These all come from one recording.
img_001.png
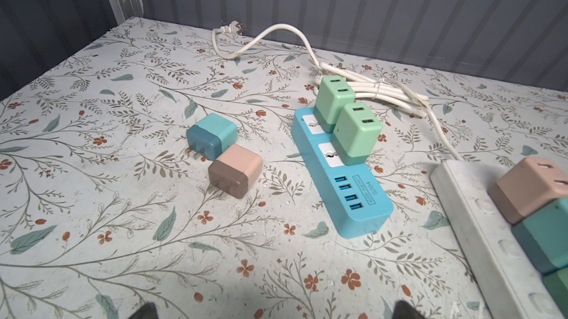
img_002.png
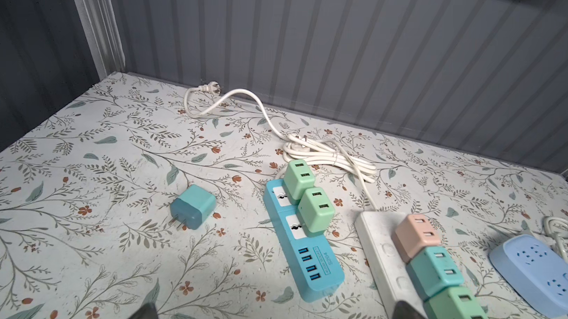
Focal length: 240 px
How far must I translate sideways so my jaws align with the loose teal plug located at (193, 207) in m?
left: 0.101 metres
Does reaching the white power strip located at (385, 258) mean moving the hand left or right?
right
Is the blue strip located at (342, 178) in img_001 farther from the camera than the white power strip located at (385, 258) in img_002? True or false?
false
